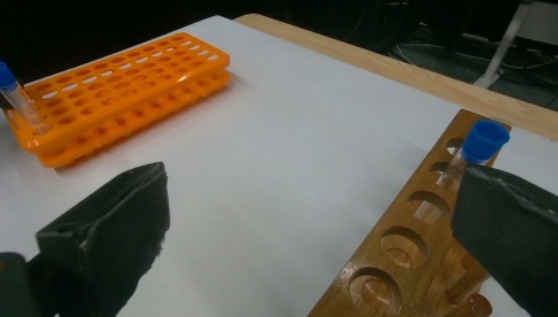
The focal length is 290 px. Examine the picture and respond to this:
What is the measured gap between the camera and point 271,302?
0.687 ft

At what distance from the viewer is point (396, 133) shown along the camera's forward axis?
1.082 feet

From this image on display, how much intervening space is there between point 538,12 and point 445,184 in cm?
160.3

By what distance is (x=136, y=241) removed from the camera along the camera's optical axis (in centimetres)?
7.0

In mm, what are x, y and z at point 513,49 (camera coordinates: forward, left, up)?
(1693, -1378, 644)

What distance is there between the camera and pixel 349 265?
14.0cm

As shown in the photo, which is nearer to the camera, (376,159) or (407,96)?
(376,159)

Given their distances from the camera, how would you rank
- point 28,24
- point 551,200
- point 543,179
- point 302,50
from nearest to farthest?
1. point 551,200
2. point 543,179
3. point 302,50
4. point 28,24

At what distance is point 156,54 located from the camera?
397 mm

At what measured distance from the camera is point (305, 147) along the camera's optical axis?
0.321 meters

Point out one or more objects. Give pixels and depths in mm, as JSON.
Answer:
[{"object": "wooden rack", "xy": [405, 258], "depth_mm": 145}]

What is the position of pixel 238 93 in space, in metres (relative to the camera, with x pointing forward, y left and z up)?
(0.403, 0.056, 0.090)

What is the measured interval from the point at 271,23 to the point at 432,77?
0.346 meters

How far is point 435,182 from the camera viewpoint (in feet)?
0.565

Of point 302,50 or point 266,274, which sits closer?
point 266,274

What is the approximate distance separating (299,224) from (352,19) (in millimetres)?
1470

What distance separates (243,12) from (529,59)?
159.1cm

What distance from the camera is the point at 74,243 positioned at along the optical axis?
2.08 inches
